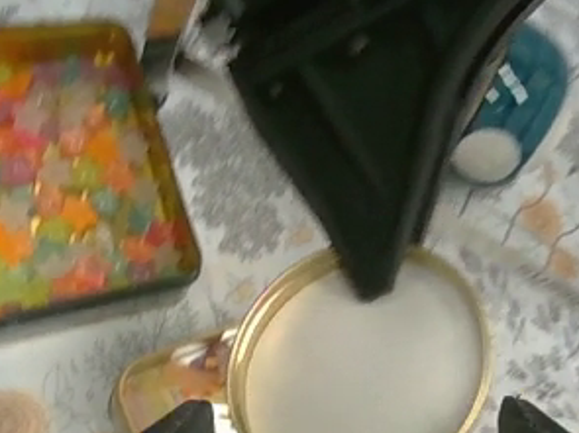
Is the distance from the camera to the point at (560, 61) smaller than the distance from the camera to the round gold lid located at (360, 371)? Answer yes or no.
no
What's the camera's distance to the point at (122, 406) in cm?
I'd say 44.0 centimeters.
How far is the point at (381, 175) from where the picture was taken in cm?
Looks like 23.3 centimeters.
Determine the distance from the round gold lid located at (360, 371) to the point at (371, 208). Answer in cm.
5.1 centimeters or so.
Let me know whether the point at (371, 208) is farther from the camera than 20 centimeters. Answer yes or no.
yes
How far off is the point at (334, 145) from whoever took this picture in cm?
I'd estimate 23.6 centimeters.
